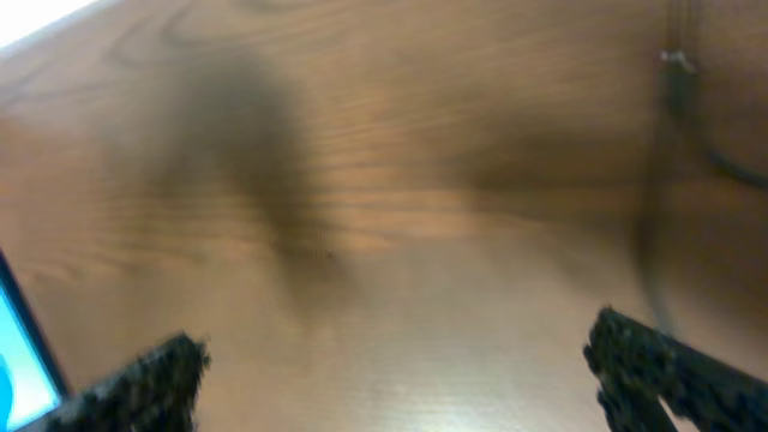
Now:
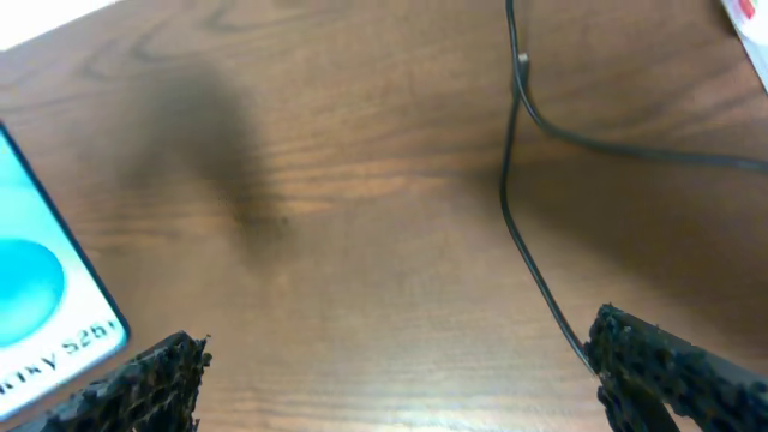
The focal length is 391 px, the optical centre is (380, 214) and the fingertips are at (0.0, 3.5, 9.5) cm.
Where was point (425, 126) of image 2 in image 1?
[525, 149]
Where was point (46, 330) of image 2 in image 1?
out of view
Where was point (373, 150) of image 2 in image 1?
[450, 175]
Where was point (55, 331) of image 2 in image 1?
out of view
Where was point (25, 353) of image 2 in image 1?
out of view
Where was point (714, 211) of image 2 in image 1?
out of view
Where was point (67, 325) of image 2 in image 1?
out of view
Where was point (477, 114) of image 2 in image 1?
[599, 139]
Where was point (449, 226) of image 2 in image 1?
[553, 289]
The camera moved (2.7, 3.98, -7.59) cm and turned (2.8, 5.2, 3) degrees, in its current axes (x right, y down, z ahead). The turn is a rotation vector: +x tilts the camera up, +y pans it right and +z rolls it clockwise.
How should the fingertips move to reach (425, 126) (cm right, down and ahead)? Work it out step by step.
Match in image 1: (525, 149)
Lens distortion: small
Corrected for the turn = (525, 149) rotated by (-2.8, -5.2, -3) degrees = (482, 164)
Shift in x = 482 - 425 = 57 px
Pixels from centre = 482 - 380 = 102 px
Depth = (focal length * move right - pixels from centre * move ahead) / shift = (391 * 2.7 - 102 * (-7.59)) / 57 = (1055.7 - (-774.18)) / 57 = 1829.88 / 57 = 32.1 cm
Right of the camera = (x - centre x) * depth / focal length = (425 - 380) * 32.1 / 391 = 3.7 cm
Down from the camera = (y - centre y) * depth / focal length = (126 - 214) * 32.1 / 391 = -7.2 cm
Offset = (right, down, depth) - fingertips = (3.7, -7.2, 32.1) - (0.0, 3.5, 9.5) = (3.7, -10.7, 22.6) cm
Would the fingertips close on that exact spot? no
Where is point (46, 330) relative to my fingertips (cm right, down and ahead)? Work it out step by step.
Match in image 1: out of view, so can't triangulate
Depth ~ 19.9 cm
Right of the camera ~ -17.2 cm
Down from the camera ~ 6.0 cm
Offset = (right, down, depth) - fingertips = (-17.2, 6.0, 19.9) - (0.0, 3.5, 9.5) = (-17.2, 2.5, 10.4) cm
Would the fingertips close on that exact spot? no
